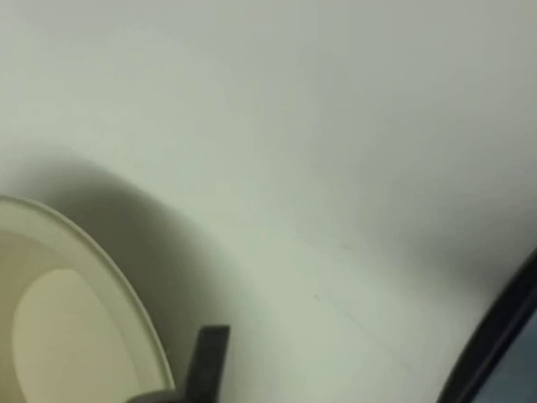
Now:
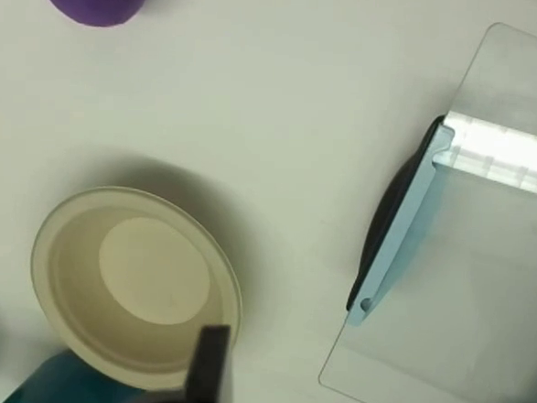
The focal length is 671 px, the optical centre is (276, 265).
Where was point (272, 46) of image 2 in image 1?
out of view
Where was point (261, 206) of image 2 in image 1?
[260, 288]
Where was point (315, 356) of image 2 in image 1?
out of view
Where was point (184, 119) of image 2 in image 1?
[160, 111]
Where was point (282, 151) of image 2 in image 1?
[310, 188]
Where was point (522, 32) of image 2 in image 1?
out of view
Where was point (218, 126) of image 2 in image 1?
[210, 129]
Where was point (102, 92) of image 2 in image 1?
[52, 56]
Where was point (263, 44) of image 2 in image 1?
out of view
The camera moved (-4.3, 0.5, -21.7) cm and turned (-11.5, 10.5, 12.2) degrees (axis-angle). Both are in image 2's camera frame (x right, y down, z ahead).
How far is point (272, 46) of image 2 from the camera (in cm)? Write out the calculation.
In image 1: out of view, so can't triangulate
Depth ≈ 40.3 cm
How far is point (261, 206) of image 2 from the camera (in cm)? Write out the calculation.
In image 1: (260, 288)
Lens distortion: small
Without the rotation = (260, 288) rotated by (11.5, -10.5, -12.2) degrees = (125, 168)
Shift in x = 125 − 261 = -136 px
Pixels from centre = 125 − 276 = -151 px
Depth = (focal length × move right − pixels from centre × move ahead) ÷ shift = (671 × (-4.3) − (-151) × (-21.7)) ÷ (-136) = (-2885.3 − 3276.7) ÷ (-136) = -6162 ÷ (-136) = 45.3 cm
